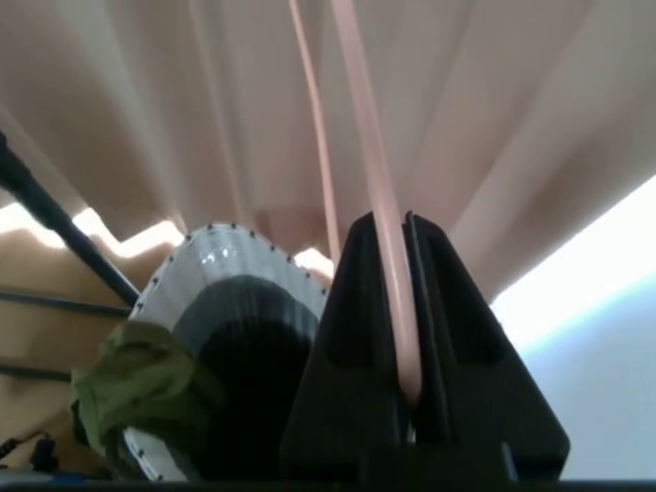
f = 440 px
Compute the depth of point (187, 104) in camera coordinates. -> About 0.682 m
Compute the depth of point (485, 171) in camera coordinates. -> About 0.715 m
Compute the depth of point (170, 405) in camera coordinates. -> About 0.608 m
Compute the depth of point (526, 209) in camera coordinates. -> About 0.796 m
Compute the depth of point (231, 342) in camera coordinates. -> About 0.943 m
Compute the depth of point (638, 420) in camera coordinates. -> About 0.592 m
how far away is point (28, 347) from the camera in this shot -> About 1.054 m
